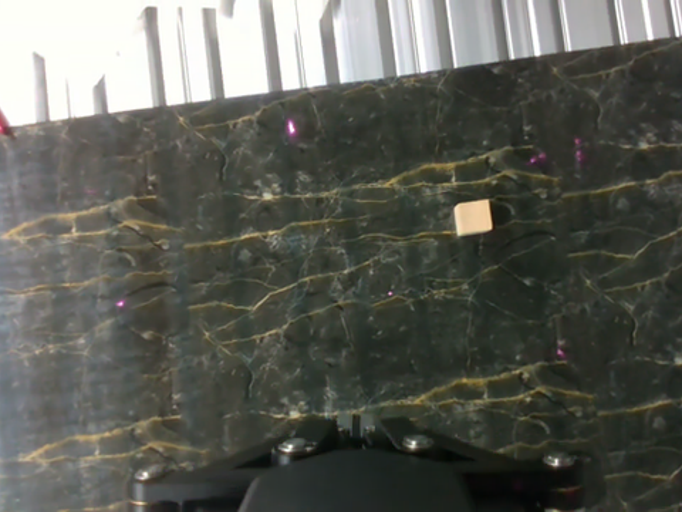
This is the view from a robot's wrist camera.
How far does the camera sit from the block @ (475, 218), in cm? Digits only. 41.6
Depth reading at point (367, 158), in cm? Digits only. 43.5
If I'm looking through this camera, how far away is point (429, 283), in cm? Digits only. 42.7
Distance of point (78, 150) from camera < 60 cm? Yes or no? yes
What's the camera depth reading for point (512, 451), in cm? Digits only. 41.7
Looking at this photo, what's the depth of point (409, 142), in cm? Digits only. 43.5
